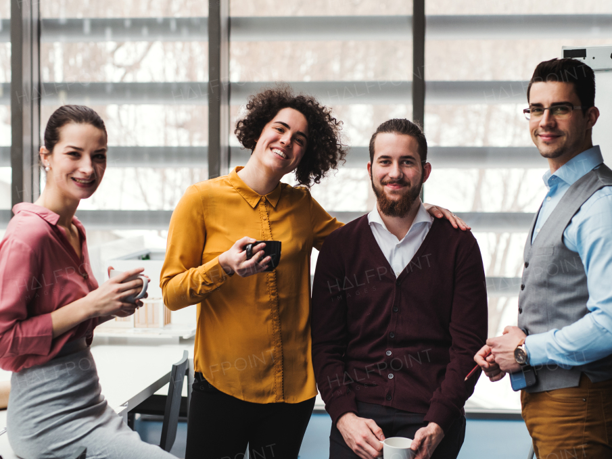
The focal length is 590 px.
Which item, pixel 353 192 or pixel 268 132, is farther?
pixel 353 192

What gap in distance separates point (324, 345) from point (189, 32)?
10.8ft

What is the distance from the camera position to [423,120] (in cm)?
408

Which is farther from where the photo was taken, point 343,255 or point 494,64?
point 494,64

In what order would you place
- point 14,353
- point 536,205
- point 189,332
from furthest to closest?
point 536,205, point 189,332, point 14,353

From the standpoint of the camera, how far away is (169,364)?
110 inches

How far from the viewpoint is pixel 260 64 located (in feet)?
14.1

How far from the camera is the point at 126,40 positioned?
4.42 m

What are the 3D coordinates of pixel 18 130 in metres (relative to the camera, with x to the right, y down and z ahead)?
(-2.05, -0.70, 4.28)

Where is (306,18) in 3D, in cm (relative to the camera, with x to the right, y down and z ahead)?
(1, -152, 427)

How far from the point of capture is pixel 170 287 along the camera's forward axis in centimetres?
163

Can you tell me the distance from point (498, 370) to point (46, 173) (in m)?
1.29

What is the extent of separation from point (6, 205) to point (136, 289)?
11.8 ft

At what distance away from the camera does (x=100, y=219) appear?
4.46m

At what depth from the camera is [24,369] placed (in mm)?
1393

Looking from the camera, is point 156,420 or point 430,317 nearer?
point 430,317

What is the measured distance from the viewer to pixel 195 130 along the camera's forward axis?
441cm

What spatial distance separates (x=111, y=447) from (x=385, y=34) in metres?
3.54

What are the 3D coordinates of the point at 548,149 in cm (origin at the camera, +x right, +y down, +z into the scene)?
(66, -22, 159)

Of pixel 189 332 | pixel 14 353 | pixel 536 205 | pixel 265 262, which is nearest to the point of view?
pixel 14 353

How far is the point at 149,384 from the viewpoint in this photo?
244cm

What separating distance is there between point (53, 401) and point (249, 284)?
59cm

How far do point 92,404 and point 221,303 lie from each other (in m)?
0.44
